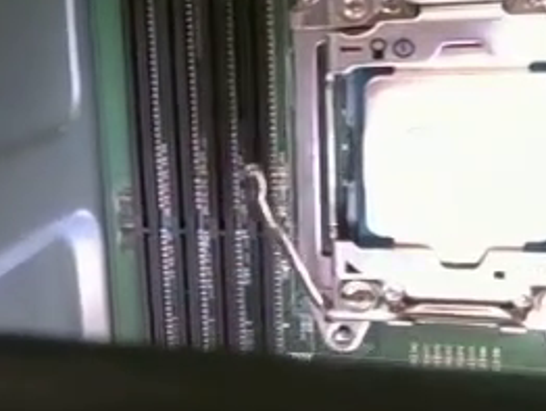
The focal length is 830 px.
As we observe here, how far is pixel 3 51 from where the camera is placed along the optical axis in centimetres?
17.1

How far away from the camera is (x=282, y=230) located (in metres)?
0.209

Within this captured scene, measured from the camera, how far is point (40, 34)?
0.187 metres

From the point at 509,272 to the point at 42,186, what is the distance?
110 millimetres

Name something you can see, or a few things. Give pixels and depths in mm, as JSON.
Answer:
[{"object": "flat square silvery cpu", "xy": [461, 157], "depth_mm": 190}, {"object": "thin silvery metal cpu cover", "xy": [463, 3], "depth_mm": 183}]

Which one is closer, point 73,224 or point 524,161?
point 524,161

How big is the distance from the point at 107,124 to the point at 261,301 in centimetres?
6.1

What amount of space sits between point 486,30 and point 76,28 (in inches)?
3.84

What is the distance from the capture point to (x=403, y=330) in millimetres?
210

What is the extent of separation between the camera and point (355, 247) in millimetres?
200

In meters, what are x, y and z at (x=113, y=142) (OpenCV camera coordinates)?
(-0.042, -0.016, 0.212)

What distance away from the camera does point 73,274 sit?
0.214 meters

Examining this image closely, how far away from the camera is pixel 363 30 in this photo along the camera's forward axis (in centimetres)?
19.0

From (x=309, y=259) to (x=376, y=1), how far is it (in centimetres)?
6.5

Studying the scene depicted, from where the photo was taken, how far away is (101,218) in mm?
217

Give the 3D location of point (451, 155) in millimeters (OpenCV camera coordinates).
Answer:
(40, -11, 190)
